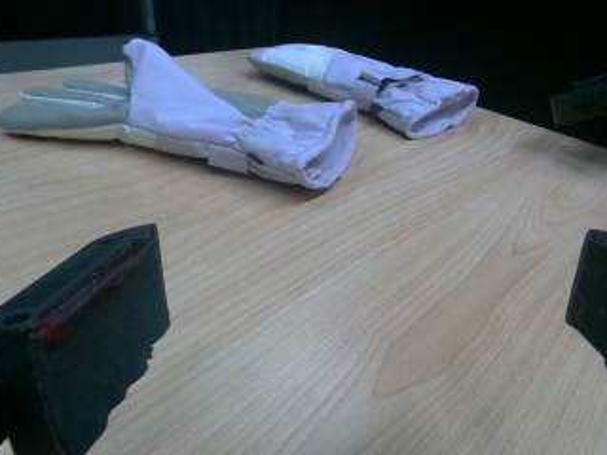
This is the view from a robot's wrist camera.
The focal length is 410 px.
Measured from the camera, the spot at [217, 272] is 0.20 m away.
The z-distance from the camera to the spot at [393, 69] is 0.40 m.
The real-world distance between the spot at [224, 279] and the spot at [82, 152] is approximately 0.17 m.
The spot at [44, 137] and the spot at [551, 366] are 0.34 m apart.
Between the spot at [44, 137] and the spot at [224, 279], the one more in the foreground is the spot at [224, 279].
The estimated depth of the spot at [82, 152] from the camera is 0.29 m.
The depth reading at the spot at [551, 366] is 0.16 m.
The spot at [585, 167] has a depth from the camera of 0.33 m.
